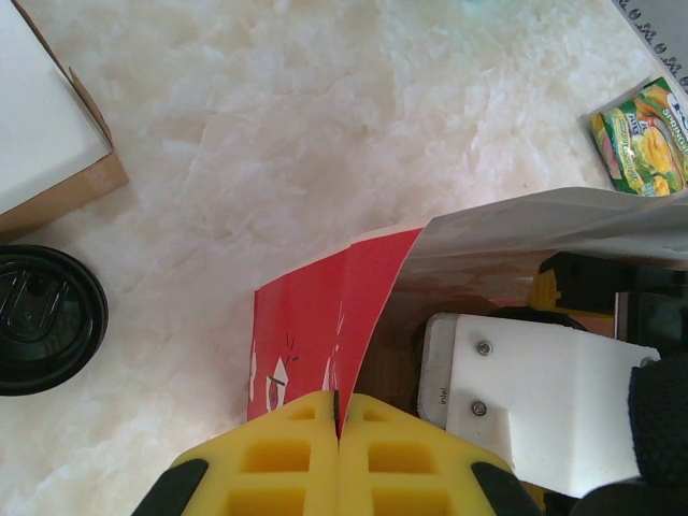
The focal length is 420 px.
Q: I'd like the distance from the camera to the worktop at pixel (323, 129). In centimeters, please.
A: roughly 36.4 cm
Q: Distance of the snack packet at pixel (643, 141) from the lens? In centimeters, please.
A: roughly 45.2 cm
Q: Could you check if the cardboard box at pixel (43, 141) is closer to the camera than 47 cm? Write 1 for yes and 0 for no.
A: 1
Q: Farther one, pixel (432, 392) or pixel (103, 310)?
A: pixel (103, 310)
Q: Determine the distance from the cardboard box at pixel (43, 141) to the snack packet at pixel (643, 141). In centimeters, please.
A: roughly 55.1 cm
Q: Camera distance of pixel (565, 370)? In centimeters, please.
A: roughly 13.4 cm
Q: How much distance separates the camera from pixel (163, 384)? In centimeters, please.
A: roughly 29.8 cm
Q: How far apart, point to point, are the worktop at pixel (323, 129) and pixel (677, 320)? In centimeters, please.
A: roughly 28.4 cm
